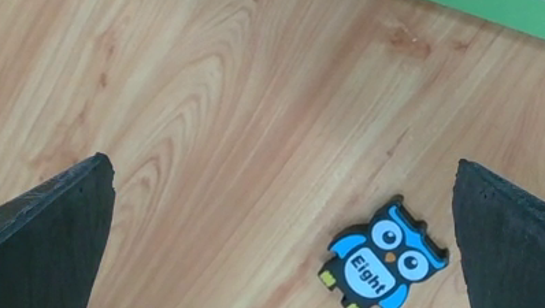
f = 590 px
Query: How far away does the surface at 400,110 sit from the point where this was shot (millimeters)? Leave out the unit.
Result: 357
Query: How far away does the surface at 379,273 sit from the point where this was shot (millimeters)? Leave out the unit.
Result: 357
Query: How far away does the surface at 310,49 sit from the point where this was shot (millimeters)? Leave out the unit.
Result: 368
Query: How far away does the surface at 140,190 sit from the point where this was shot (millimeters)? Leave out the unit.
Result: 421
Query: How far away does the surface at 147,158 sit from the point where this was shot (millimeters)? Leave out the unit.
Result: 415
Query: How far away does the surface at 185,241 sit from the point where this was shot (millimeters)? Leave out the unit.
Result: 415
